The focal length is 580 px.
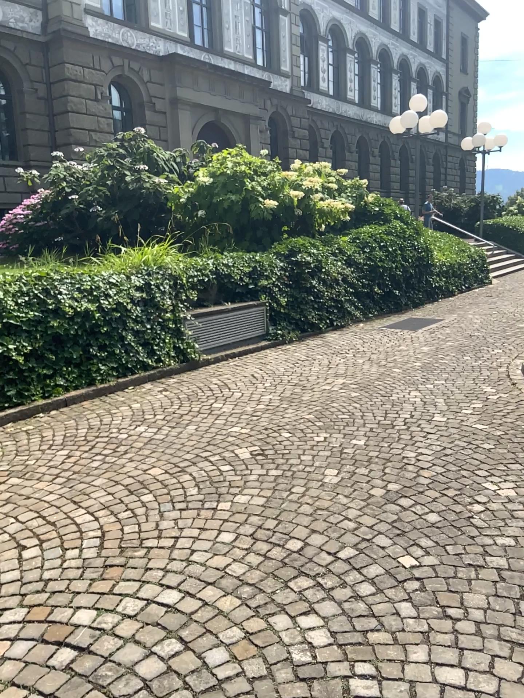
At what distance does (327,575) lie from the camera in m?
2.61

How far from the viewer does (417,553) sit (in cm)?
274

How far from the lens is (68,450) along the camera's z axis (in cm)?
438

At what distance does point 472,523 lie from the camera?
2984 millimetres

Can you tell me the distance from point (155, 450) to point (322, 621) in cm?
228

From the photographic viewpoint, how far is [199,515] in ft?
10.5

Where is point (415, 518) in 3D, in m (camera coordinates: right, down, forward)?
(0.81, 0.93, 3.06)

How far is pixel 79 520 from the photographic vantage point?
3.15 m

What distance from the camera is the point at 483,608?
2.34m

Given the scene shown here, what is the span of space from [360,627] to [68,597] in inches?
48.3

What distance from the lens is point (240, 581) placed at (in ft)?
8.46

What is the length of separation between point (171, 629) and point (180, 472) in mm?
1601

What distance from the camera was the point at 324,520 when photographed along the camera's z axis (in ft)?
10.1

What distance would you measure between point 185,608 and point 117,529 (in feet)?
2.62

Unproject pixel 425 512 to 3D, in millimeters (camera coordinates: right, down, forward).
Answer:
(886, 921, 3117)

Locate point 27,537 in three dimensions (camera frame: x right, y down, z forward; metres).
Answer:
(-1.20, 1.00, 2.97)
